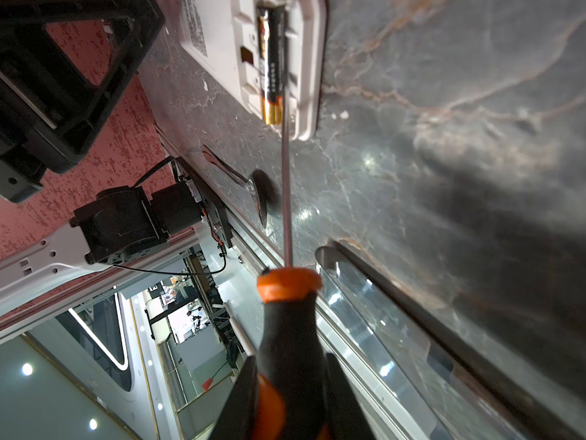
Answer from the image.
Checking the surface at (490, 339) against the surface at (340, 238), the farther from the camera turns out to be the surface at (340, 238).
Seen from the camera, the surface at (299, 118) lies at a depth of 11 centimeters.
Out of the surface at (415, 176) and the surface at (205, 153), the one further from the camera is the surface at (205, 153).
